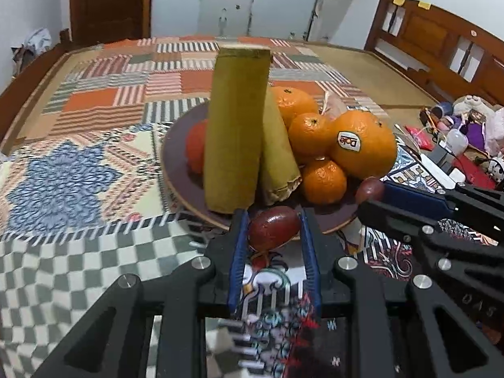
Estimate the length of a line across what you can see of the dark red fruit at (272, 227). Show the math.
Physical size: about 1.8 cm
Edge pixels: (264, 210), (281, 244)
Apparent size = sqrt((281 - 264)^2 + (244 - 210)^2) = 38 px
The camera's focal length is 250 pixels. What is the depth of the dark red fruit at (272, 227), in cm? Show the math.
Depth = focal length * physical size / apparent size = 250 * 1.8 / 38 = 11.8 cm
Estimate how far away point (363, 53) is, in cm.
152.5
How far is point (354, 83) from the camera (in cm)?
102.1
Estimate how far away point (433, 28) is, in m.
1.09
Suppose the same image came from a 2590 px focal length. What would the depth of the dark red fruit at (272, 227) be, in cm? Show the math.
Depth = focal length * physical size / apparent size = 2590 * 1.8 / 38 = 122.7 cm
